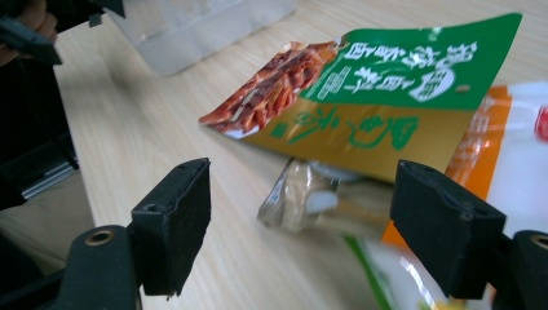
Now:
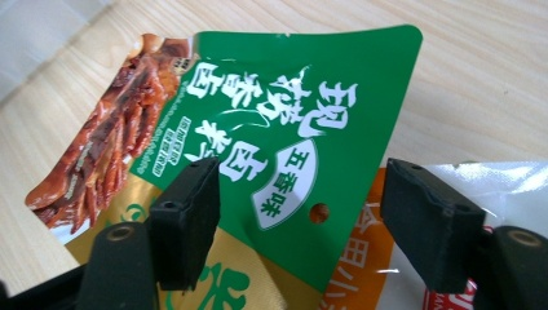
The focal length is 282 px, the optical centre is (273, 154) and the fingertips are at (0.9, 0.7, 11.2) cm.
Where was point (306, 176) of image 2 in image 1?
[447, 80]
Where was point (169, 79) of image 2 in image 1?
[328, 53]
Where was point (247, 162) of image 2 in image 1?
[398, 83]
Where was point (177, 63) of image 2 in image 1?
[334, 45]
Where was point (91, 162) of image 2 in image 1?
[259, 97]
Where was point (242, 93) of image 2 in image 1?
[390, 54]
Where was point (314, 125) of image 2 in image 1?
[447, 63]
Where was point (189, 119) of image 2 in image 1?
[350, 67]
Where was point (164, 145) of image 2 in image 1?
[328, 82]
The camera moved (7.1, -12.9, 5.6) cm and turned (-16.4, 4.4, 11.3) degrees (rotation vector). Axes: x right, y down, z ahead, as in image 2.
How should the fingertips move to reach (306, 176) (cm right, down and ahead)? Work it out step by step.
In image 1: (447, 80)
Lens distortion: small
Corrected for the turn = (447, 80) rotated by (16.4, -4.4, -11.3) degrees = (413, -46)
Parallax in y = -46 − 176 = -222 px
Pixels from centre = -46 − 154 = -200 px
Depth = (focal length × move down − pixels from centre × move ahead) ÷ parallax = (282 × (-12.9) − (-200) × 5.6) ÷ (-222) = (-3637.8 − (-1120)) ÷ (-222) = -2517.8 ÷ (-222) = 11.3 cm
Right of the camera = (x − centre x) × depth ÷ focal length = (306 − 273) × 11.3 ÷ 282 = 1.3 cm
Down from the camera = (y − centre y) × depth ÷ focal length = (176 − 154) × 11.3 ÷ 282 = 0.9 cm
Offset = (right, down, depth) − fingertips = (1.3, 0.9, 11.3) − (0.9, 0.7, 11.2) = (0.4, 0.2, 0.1) cm
Between the fingers? yes
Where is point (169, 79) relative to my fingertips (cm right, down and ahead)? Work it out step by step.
In image 1: (328, 53)
Lens distortion: small
Corrected for the turn = (328, 53) rotated by (16.4, -4.4, -11.3) degrees = (280, -58)
Parallax in y = -58 − 79 = -137 px
Pixels from centre = -58 − 154 = -212 px
Depth = (focal length × move down − pixels from centre × move ahead) ÷ parallax = (282 × (-12.9) − (-212) × 5.6) ÷ (-137) = (-3637.8 − (-1187.2)) ÷ (-137) = -2450.6 ÷ (-137) = 17.9 cm
Right of the camera = (x − centre x) × depth ÷ focal length = (169 − 273) × 17.9 ÷ 282 = -6.6 cm
Down from the camera = (y − centre y) × depth ÷ focal length = (79 − 154) × 17.9 ÷ 282 = -4.8 cm
Offset = (right, down, depth) − fingertips = (-6.6, -4.8, 17.9) − (0.9, 0.7, 11.2) = (-7.5, -5.5, 6.7) cm
Between the fingers? no
